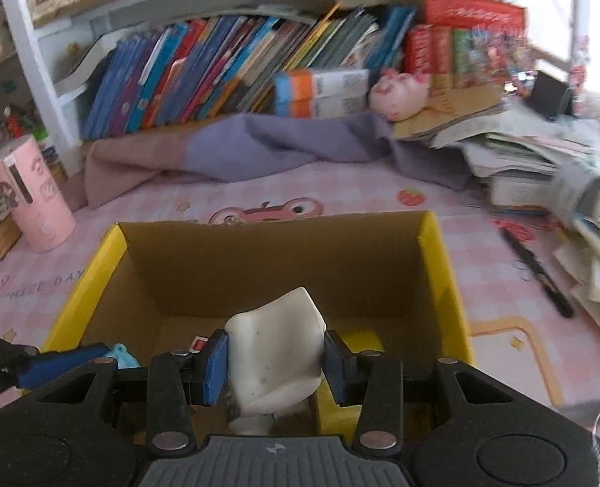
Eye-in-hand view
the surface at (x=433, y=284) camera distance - 20.4 centimeters
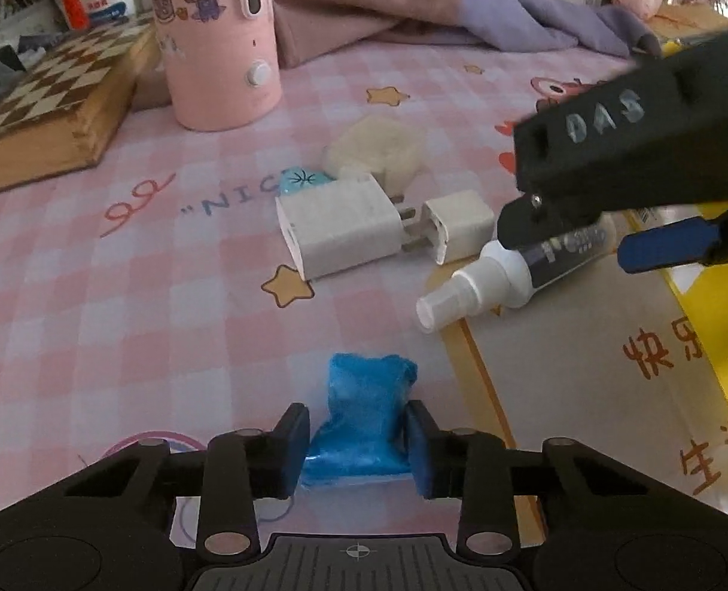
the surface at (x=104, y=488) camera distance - 7.4 centimeters
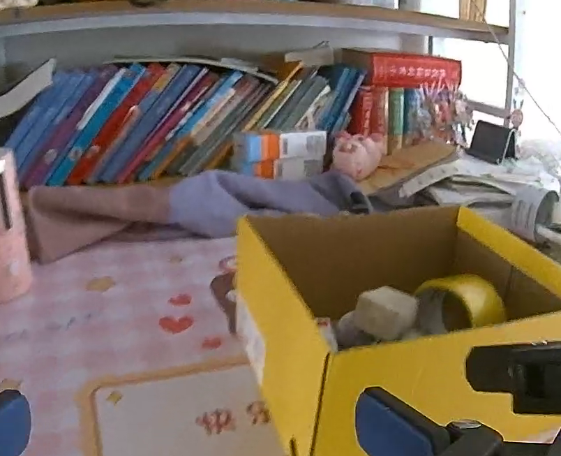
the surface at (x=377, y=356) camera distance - 27.6 centimeters
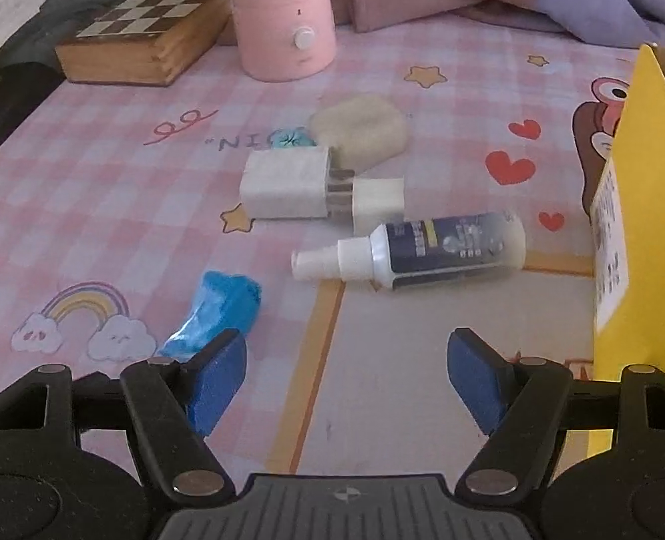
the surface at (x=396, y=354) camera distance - 24.2 centimeters
